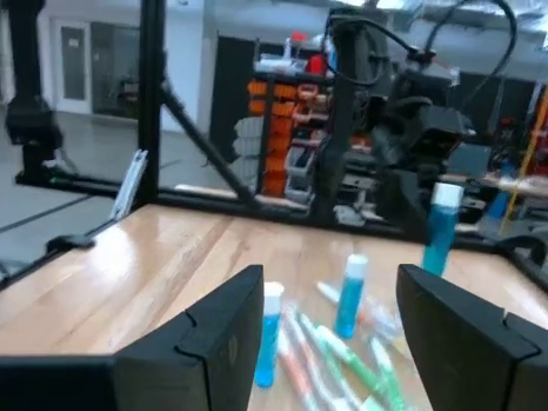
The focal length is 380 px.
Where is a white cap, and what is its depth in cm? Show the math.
Position in the image: (272, 287)
Edge pixels: (274, 282), (274, 313)
Span in the image = 313 - 282 = 31 px
Real span ≈ 2.7 cm
Depth = focal length · real span / span in the image = 380 · 2.7 / 31 = 33.1 cm
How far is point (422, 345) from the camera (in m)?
0.088
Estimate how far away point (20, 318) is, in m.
0.378
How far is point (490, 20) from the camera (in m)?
4.693
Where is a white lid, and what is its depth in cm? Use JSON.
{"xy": [355, 271], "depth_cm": 39.4}
